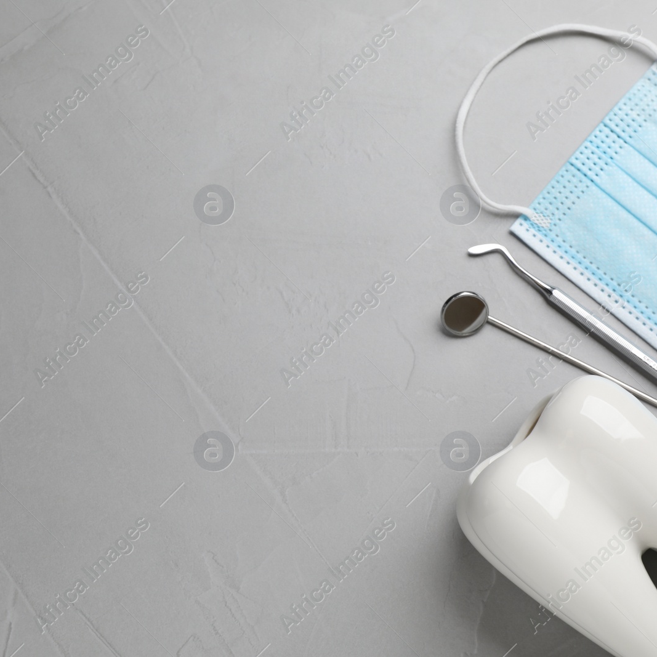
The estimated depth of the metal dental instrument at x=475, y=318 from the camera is 31 centimetres.
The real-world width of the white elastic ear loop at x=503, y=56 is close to 8 centimetres.
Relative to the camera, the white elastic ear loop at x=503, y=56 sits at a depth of 33 centimetres.
